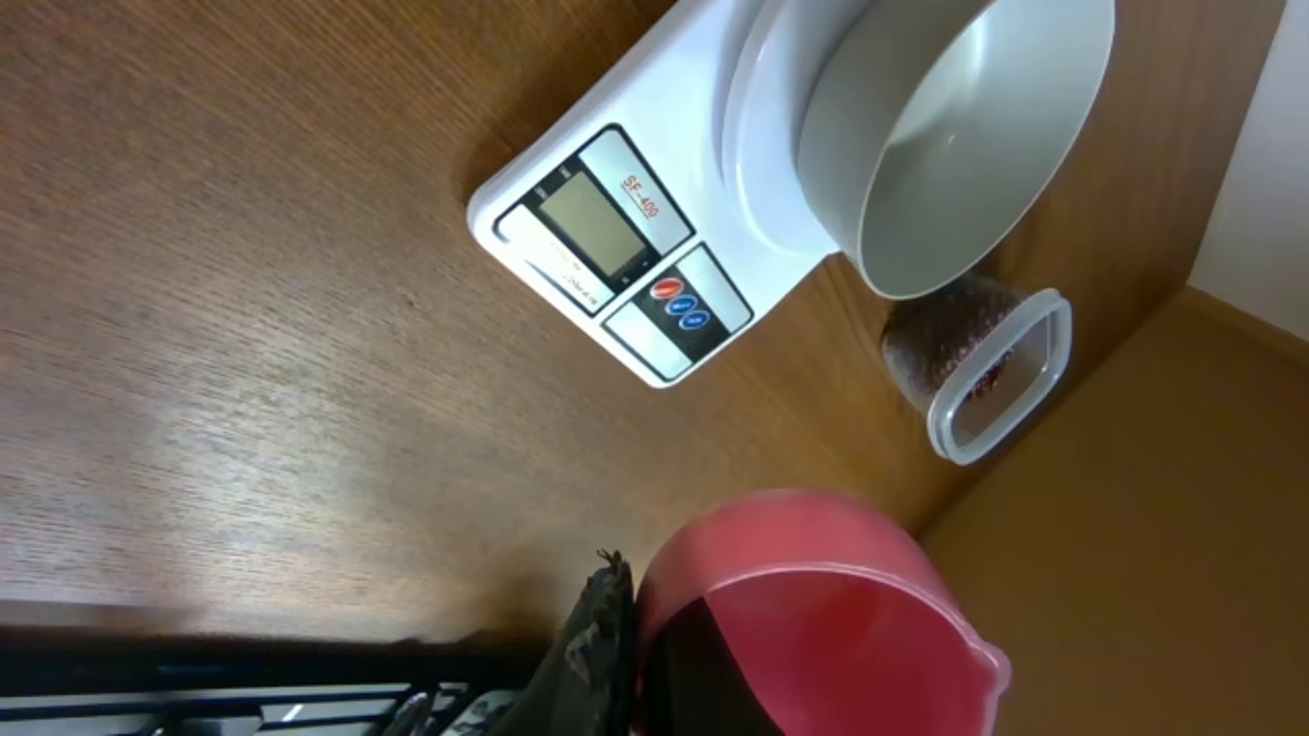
Assuming they are the same real size, which would fill more of this camera's frame, the display seen at column 579, row 207 or the pink scoop seen at column 866, row 661?
A. the pink scoop
B. the display
A.
If the pink scoop seen at column 866, row 661 and the display seen at column 579, row 207 are sorted by x with reverse=True, which ends up last, the display seen at column 579, row 207 or the pink scoop seen at column 866, row 661?
A. the display
B. the pink scoop
A.
Suppose the display seen at column 579, row 207 and the pink scoop seen at column 866, row 661 swapped spots. In the image, which side of the pink scoop seen at column 866, row 661 would the display seen at column 579, row 207 then be on: right or left?
A. left
B. right
B.
A robot reported the pink scoop seen at column 866, row 661 as the more distant object compared with the display seen at column 579, row 207. Was that report accurate?
A. yes
B. no
B.
